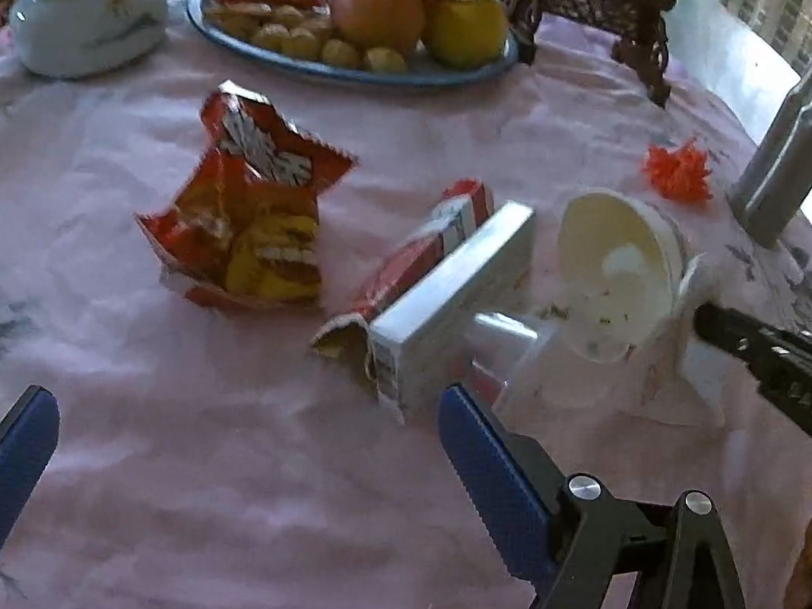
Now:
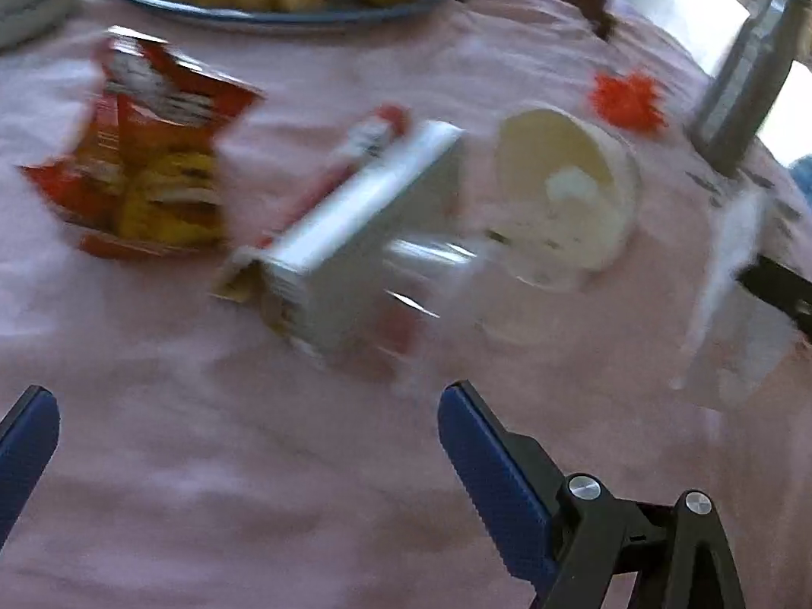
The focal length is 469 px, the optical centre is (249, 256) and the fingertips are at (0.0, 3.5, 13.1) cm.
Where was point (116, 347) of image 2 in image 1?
[214, 390]
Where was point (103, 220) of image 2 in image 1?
[210, 273]
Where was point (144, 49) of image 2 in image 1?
[250, 108]
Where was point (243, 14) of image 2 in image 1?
[329, 69]
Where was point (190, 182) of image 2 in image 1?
[293, 242]
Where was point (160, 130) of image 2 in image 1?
[266, 190]
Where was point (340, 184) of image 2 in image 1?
[426, 256]
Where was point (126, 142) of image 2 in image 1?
[234, 199]
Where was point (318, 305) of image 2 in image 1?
[405, 368]
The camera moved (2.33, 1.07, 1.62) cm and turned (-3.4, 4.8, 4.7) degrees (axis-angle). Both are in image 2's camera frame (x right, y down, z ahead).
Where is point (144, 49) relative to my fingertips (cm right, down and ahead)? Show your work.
Match in image 1: (250, 108)
Lens distortion: too large to triangulate
Depth ≈ 19.0 cm
Right of the camera ≈ -4.6 cm
Down from the camera ≈ -9.2 cm
Offset = (right, down, depth) - fingertips = (-4.6, -9.2, 19.0) - (0.0, 3.5, 13.1) = (-4.6, -12.7, 5.9) cm
Between the fingers? no
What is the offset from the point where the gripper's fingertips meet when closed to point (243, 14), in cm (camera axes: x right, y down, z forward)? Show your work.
Match in image 1: (329, 69)
Lens distortion: too large to triangulate
Depth ≈ 28.2 cm
Right of the camera ≈ -0.4 cm
Down from the camera ≈ -16.0 cm
Offset = (right, down, depth) - fingertips = (-0.4, -16.0, 28.2) - (0.0, 3.5, 13.1) = (-0.4, -19.5, 15.1) cm
Between the fingers? no
